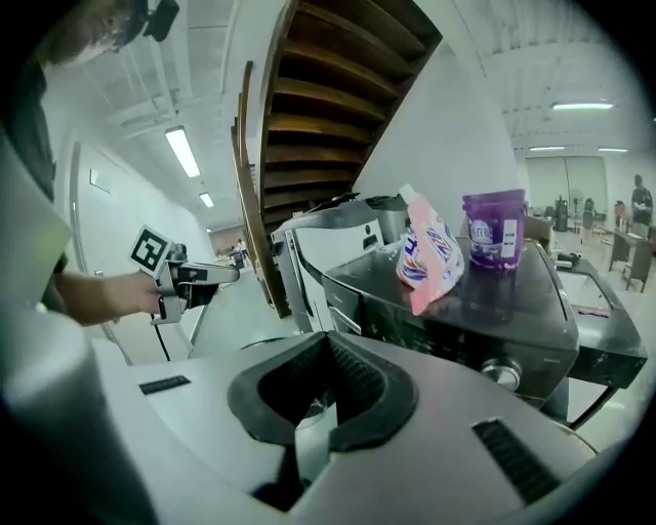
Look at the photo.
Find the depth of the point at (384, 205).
46.7 inches
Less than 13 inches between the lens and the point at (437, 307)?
yes
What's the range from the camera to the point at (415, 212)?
8.2 inches
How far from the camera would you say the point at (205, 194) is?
105.4 inches
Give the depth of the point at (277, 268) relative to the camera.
68.8 inches
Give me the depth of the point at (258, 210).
61.2 inches
